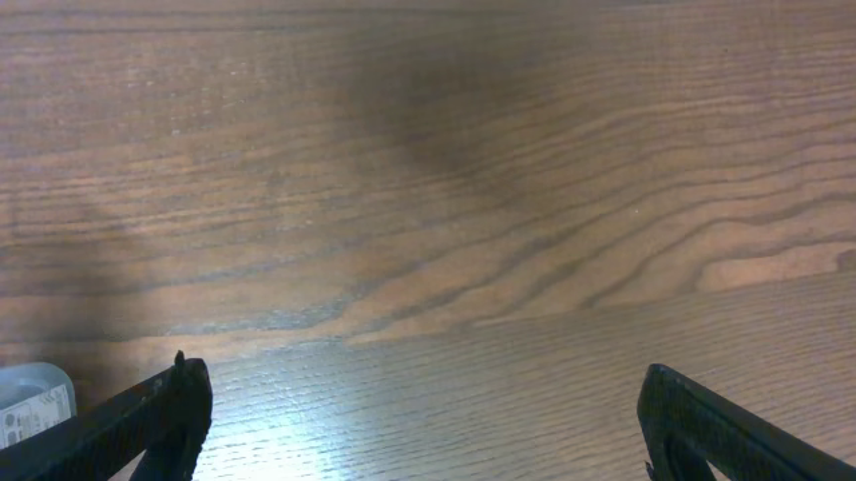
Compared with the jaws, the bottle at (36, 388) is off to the left.
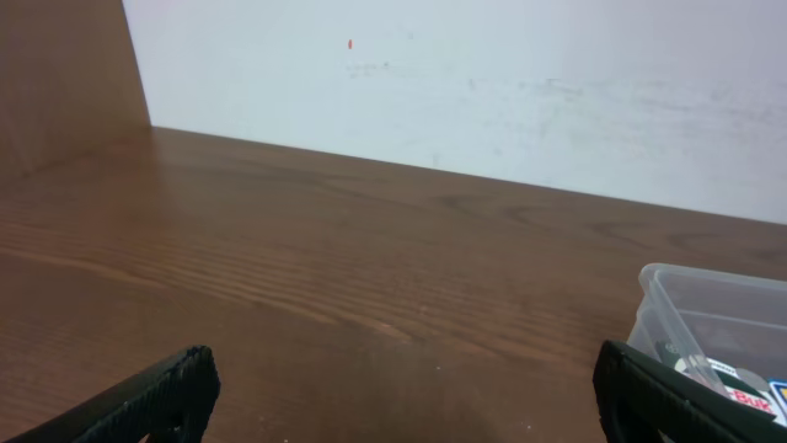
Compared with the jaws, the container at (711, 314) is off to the right.
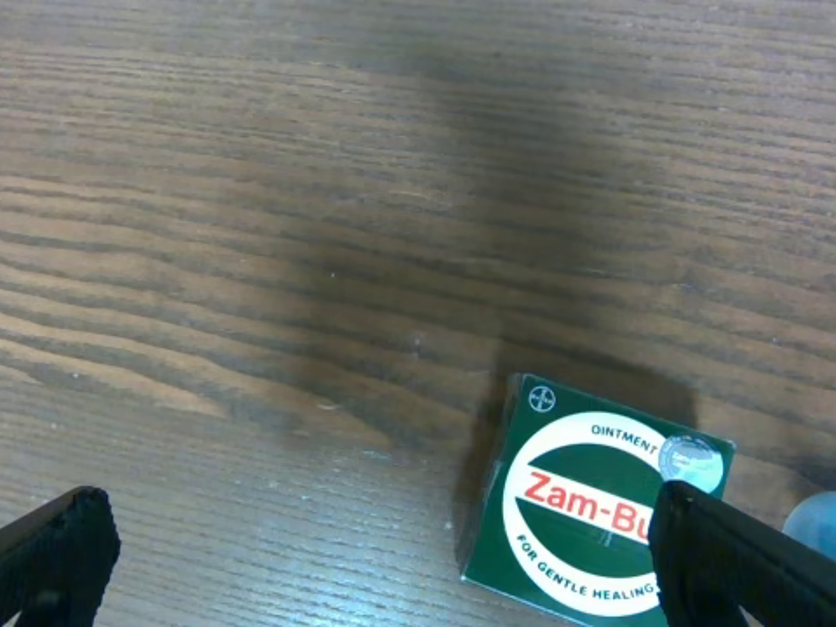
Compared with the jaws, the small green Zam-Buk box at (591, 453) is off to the right.
